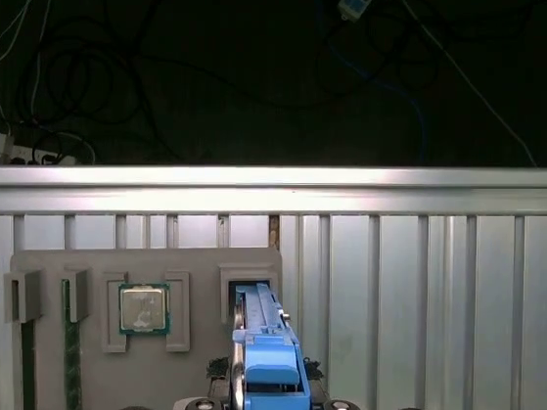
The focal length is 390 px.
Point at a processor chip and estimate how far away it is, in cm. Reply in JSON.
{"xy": [142, 309], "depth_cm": 28.1}
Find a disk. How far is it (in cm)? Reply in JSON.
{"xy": [272, 391], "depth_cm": 12.4}
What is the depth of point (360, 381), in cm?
30.8
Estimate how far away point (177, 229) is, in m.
0.302
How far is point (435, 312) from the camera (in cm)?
30.8
